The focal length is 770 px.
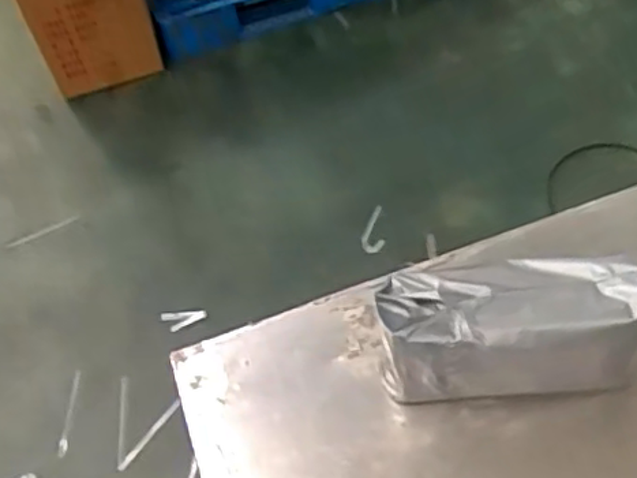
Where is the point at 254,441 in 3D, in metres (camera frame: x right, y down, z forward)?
(-0.071, 0.223, 0.855)

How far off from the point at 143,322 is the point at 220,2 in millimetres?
985

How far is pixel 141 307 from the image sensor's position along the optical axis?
202.7 centimetres

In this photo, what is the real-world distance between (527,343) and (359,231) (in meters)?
1.298

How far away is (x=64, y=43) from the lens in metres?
2.398

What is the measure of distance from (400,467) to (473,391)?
0.116m

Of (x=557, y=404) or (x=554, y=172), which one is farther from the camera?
(x=554, y=172)

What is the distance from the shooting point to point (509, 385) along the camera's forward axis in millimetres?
832

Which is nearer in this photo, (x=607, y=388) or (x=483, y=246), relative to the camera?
(x=607, y=388)

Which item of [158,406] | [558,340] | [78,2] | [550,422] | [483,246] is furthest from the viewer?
[78,2]

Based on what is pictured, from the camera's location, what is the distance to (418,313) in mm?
758

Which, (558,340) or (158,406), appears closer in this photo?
(558,340)

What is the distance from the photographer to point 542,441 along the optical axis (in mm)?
828

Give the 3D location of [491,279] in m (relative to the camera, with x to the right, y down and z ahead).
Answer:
(0.177, 0.041, 0.786)

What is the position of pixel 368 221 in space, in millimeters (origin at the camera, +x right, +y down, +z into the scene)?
(133, -45, 2036)

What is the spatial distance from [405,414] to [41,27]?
2.020 meters

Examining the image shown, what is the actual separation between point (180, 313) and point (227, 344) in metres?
1.063

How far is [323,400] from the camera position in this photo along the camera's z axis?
0.876 meters

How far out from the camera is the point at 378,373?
34.98 inches

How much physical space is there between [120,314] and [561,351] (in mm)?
1476

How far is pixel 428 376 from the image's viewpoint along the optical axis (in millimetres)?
817

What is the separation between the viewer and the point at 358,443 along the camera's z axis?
84.3 centimetres

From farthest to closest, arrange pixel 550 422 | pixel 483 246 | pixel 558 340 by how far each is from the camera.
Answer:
pixel 483 246
pixel 550 422
pixel 558 340
